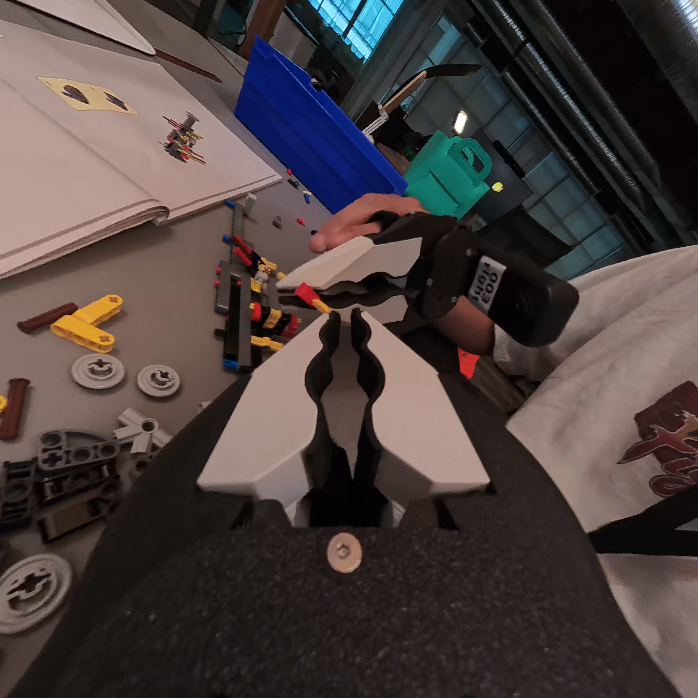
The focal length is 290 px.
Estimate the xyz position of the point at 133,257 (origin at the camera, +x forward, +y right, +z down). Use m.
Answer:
(0.189, -0.139, -0.059)

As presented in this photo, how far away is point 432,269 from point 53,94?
1.024 ft

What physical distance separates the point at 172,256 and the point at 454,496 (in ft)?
0.764

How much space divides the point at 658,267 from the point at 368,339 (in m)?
0.391

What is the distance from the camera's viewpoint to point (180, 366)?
0.168 meters

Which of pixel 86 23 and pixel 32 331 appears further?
pixel 86 23

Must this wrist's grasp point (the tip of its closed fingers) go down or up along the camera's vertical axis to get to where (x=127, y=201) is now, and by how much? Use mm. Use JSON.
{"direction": "up", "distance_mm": 80}

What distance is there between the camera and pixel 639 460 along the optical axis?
229 mm

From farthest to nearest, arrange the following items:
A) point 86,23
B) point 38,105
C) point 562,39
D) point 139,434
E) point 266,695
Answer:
point 562,39 > point 86,23 > point 38,105 > point 139,434 > point 266,695

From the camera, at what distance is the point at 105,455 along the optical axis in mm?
121

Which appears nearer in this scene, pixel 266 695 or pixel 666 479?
pixel 266 695

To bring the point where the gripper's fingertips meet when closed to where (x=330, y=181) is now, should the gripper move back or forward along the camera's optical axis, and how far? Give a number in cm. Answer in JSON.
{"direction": "forward", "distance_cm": 32.2}

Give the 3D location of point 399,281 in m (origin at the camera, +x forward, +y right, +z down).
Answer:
(0.241, 0.041, -0.056)

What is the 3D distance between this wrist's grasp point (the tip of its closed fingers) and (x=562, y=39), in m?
5.645

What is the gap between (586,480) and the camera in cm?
24.7

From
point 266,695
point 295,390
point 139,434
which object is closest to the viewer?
point 266,695

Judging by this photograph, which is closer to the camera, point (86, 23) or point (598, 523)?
point (598, 523)

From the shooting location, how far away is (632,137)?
12.260 ft

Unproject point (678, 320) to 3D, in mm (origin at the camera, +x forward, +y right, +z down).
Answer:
(262, 295, -25)

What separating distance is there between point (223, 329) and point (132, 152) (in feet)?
0.585

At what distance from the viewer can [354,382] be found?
0.265 m

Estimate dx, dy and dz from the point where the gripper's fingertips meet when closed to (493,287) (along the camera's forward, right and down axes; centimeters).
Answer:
(6.6, 10.8, -3.1)

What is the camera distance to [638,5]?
232.6cm

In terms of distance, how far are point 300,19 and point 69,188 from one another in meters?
6.322

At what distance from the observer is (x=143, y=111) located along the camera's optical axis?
0.953ft

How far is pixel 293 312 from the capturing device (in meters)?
0.275

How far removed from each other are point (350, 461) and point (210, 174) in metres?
0.317
